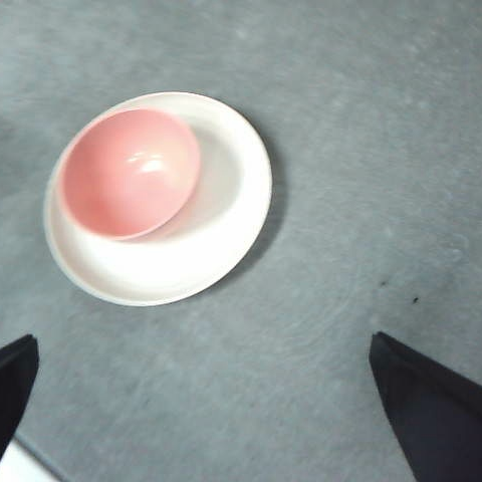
Q1. Which is it in the photo: is the bowl @ (130, 166) up or down from the plate @ (163, 266)?
A1. up

Q2. Right or left? Which way must the bowl @ (130, 166) be moved for it to appear horizontally centred in the photo?
A2. right

Q3. Which direction should the gripper move sideways to give the plate @ (163, 266) a wide berth?
A3. right

